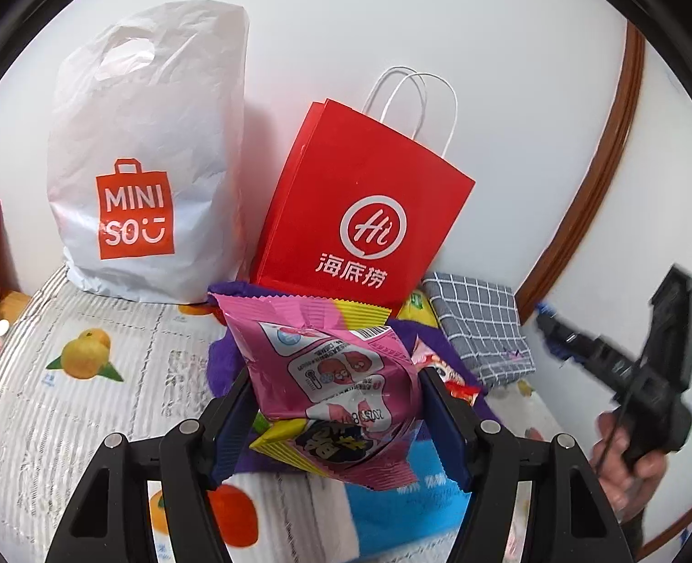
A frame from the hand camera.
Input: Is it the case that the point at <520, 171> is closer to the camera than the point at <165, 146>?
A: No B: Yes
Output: A: No
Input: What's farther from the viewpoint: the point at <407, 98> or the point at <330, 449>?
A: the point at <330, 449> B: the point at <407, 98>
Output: B: the point at <407, 98>
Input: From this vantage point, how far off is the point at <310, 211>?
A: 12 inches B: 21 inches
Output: A: 12 inches
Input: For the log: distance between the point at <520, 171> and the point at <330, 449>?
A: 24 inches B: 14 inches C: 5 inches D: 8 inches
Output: A: 24 inches
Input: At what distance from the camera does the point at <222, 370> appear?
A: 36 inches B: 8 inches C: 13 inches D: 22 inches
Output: B: 8 inches
